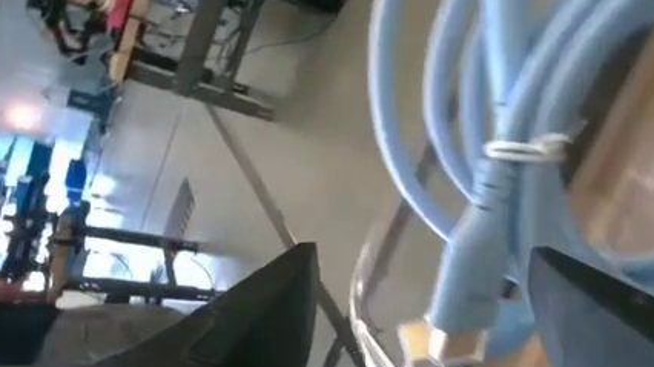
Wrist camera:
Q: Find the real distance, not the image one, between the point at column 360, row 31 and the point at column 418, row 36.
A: 1.4 feet
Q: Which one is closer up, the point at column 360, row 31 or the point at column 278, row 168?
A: The point at column 360, row 31
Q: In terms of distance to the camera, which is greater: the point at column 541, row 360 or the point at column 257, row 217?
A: The point at column 257, row 217
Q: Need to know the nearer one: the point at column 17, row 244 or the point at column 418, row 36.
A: The point at column 418, row 36
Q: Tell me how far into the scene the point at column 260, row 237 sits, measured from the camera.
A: 8.6 feet
